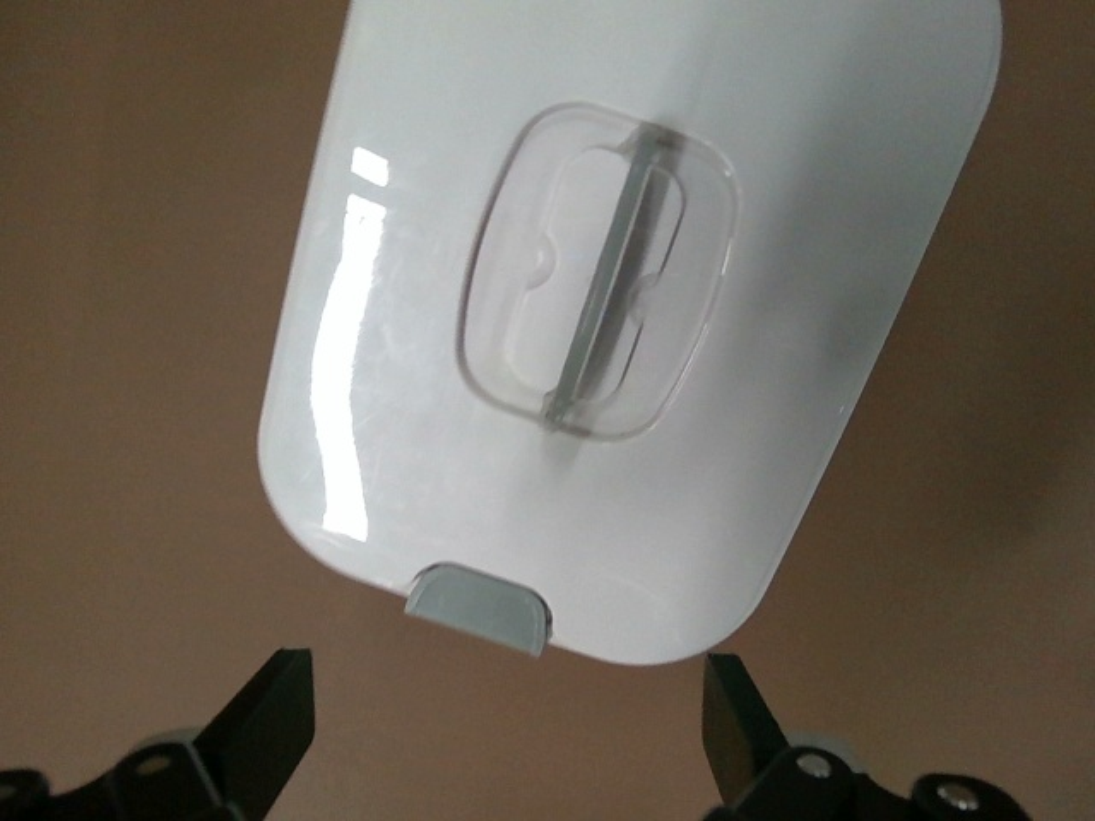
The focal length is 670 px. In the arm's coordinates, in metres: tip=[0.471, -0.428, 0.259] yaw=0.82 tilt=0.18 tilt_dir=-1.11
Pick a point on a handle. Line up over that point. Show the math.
Handle: at (603, 283)
Spot straight below the gripper: (547, 487)
Gap right in the picture ≈ 0.024 m
Gap up in the picture ≈ 0.085 m
Picture right, in the arm's axes = (cos(yaw), sin(yaw)) = (cos(0.82), sin(0.82)) = (0.682, 0.731)
Picture up, in the arm's axes = (-sin(yaw), cos(yaw)) = (-0.731, 0.682)
Move = gap right * picture right + gap up * picture up = 0.024 * (0.682, 0.731) + 0.085 * (-0.731, 0.682) = (-0.046, 0.076) m
New position = tip + move = (0.471, -0.428) + (-0.046, 0.076) = (0.425, -0.352) m
Length of the move = sqrt((-0.046)^2 + 0.076^2) = 0.089 m
Lined up before the move (within 0.02 m)? 0.089 >= 0.02, so no
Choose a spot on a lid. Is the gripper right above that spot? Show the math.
Lid: at (428, 257)
Spot straight below the gripper: (547, 487)
Gap right in the picture ≈ -0.045 m
Gap up in the picture ≈ 0.097 m
Picture right, in the arm's axes = (cos(yaw), sin(yaw)) = (cos(0.82), sin(0.82)) = (0.682, 0.731)
Picture up, in the arm's axes = (-sin(yaw), cos(yaw)) = (-0.731, 0.682)
Move = gap right * picture right + gap up * picture up = -0.045 * (0.682, 0.731) + 0.097 * (-0.731, 0.682) = (-0.102, 0.033) m
New position = tip + move = (0.471, -0.428) + (-0.102, 0.033) = (0.369, -0.395) m
Length of the move = sqrt((-0.102)^2 + 0.033^2) = 0.107 m
Lined up (within 0.02 m)? 0.107 >= 0.02, so no
